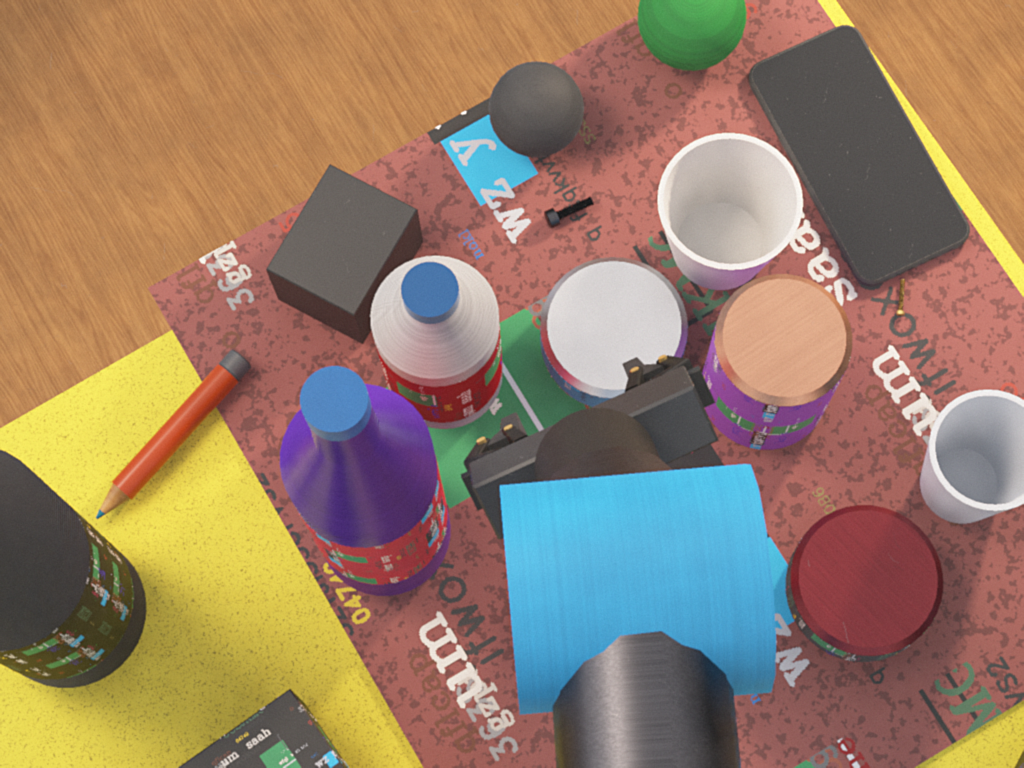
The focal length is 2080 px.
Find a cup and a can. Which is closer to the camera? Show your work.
Cup: pixel (728, 208), depth ≈ 124.6 cm
Can: pixel (776, 360), depth ≈ 111.1 cm
Depths: 111.1 < 124.6
Answer: can
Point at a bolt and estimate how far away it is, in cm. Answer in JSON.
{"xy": [566, 211], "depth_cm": 124.2}
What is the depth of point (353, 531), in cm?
101.1
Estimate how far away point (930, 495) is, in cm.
117.2
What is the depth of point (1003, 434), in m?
1.166
